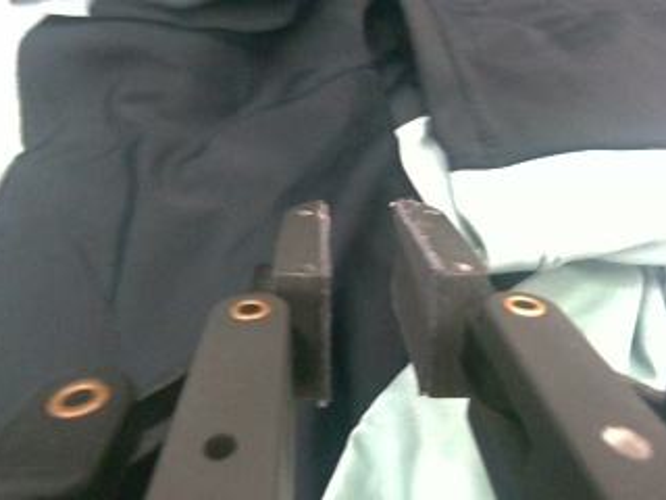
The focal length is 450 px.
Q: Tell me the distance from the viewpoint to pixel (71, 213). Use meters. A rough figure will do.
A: 0.17 m
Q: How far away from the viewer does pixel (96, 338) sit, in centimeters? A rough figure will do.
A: 16 cm
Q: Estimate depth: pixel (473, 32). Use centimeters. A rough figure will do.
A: 13 cm
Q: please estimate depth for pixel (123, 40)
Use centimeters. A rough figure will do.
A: 16 cm
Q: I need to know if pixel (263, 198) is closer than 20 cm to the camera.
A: yes
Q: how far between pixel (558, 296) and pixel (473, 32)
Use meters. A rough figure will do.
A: 0.08 m
